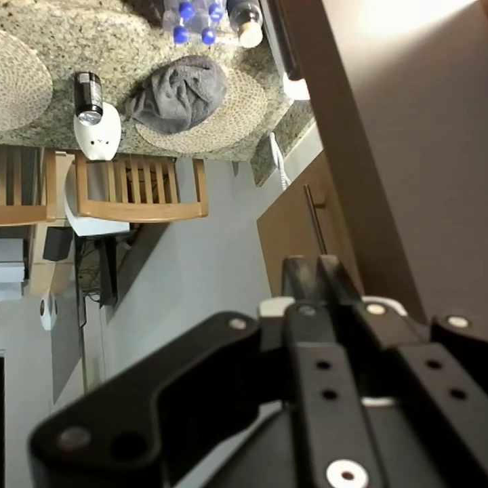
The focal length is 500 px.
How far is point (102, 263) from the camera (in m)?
3.191
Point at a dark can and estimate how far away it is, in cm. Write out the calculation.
Location: (87, 82)
Opposite edges: (87, 71), (89, 124)
Apparent size = √((89 - 87)² + (124 - 71)²) = 53 px
Real size ≈ 12.8 cm
Distance from the camera = focal length · real size / apparent size = 500 · 12.8 / 53 = 120.8 cm
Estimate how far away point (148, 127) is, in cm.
141.8
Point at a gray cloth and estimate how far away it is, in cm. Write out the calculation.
Location: (180, 97)
Opposite edges: (156, 71), (202, 121)
Apparent size = √((202 - 156)² + (121 - 71)²) = 68 px
Real size ≈ 18.2 cm
Distance from the camera = focal length · real size / apparent size = 500 · 18.2 / 68 = 133.8 cm
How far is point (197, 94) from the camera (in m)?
1.249
